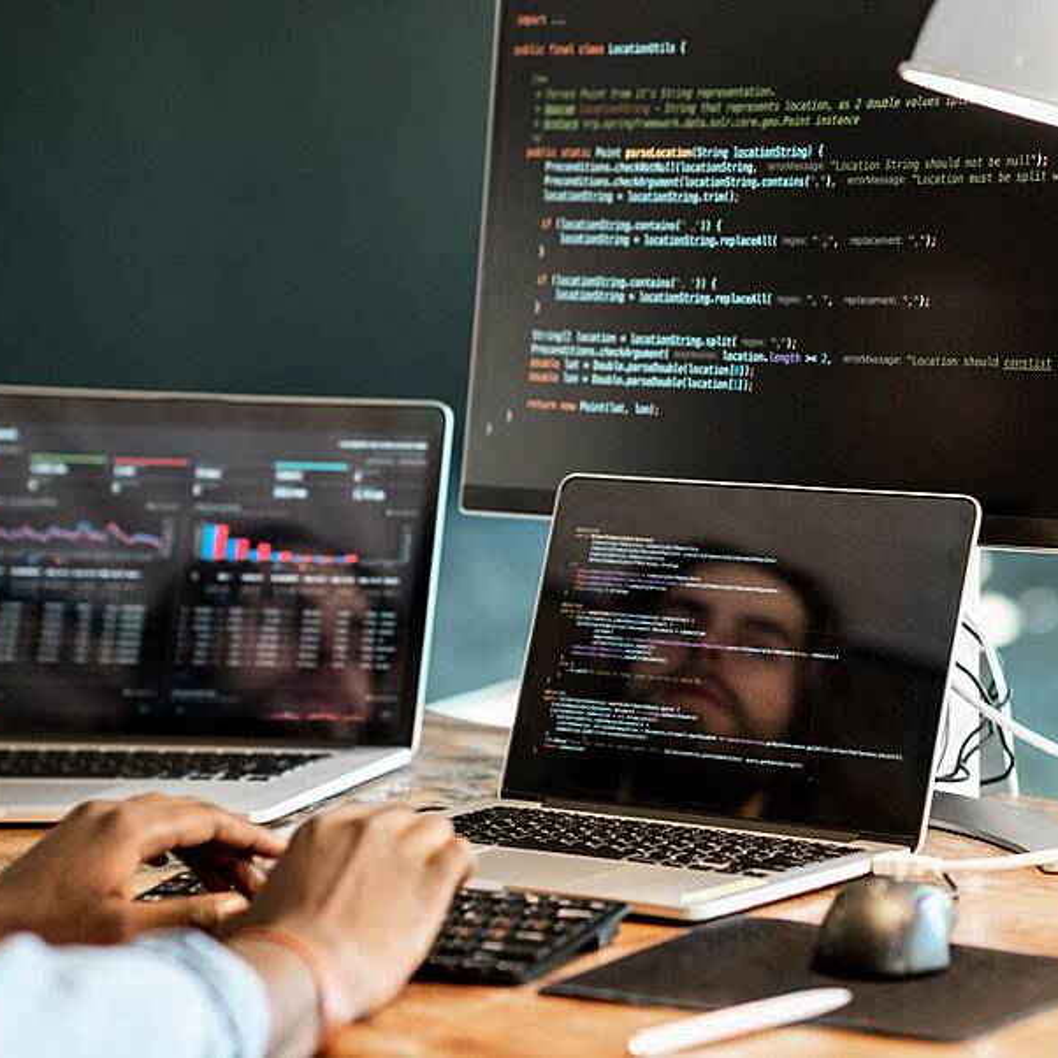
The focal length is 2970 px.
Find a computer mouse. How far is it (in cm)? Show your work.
Pixel: (886, 930)
Edges: (816, 941), (955, 920)
Size in pixels = √((955 - 816)² + (941 - 920)²) = 141 px
True size ≈ 7.2 cm
Depth = focal length × true size / size in pixels = 2970 × 7.2 / 141 = 151.7 cm
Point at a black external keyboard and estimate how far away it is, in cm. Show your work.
Pixel: (489, 934)
Edges: (137, 898), (608, 941)
Size in pixels = √((608 - 137)² + (941 - 898)²) = 473 px
True size ≈ 25.2 cm
Depth = focal length × true size / size in pixels = 2970 × 25.2 / 473 = 158.2 cm
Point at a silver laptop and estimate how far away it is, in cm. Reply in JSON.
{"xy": [166, 596], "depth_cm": 222.4}
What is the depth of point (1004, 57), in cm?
165.9
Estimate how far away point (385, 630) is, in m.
2.206
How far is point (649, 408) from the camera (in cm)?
212.5
